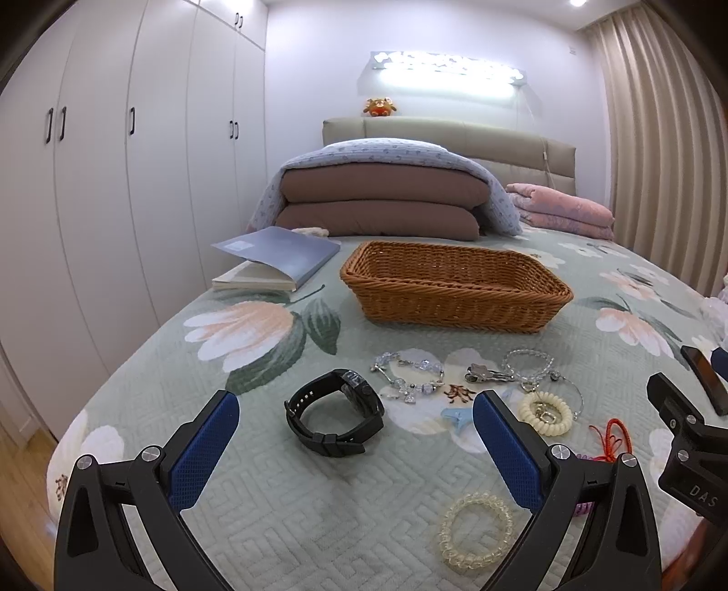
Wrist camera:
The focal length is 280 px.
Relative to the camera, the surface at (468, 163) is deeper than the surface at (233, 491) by 57.1 cm.
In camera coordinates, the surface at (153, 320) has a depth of 99.0 cm.
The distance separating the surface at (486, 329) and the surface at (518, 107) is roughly 222.1 cm.
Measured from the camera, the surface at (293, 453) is 18.2 cm away.
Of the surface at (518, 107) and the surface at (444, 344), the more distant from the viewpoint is the surface at (518, 107).
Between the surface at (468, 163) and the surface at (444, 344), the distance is 68.1 cm.
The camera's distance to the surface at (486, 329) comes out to 32.1 cm.
